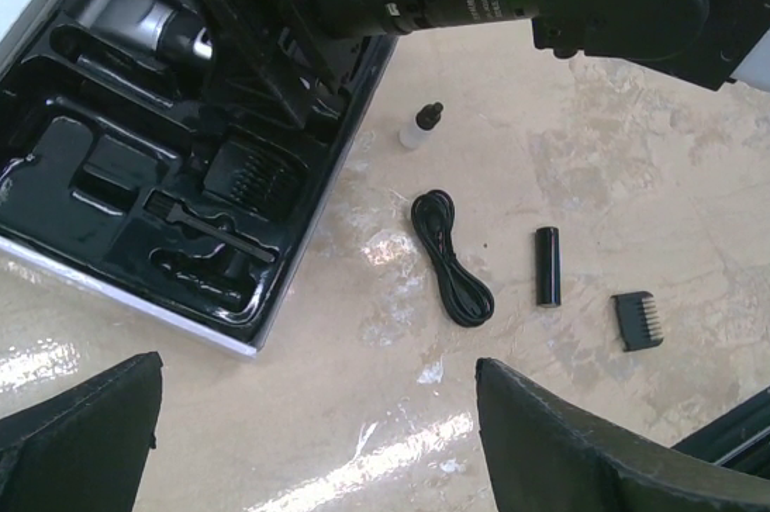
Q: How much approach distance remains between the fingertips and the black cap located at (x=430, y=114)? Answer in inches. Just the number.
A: 10.9
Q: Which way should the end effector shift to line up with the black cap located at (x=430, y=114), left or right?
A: right
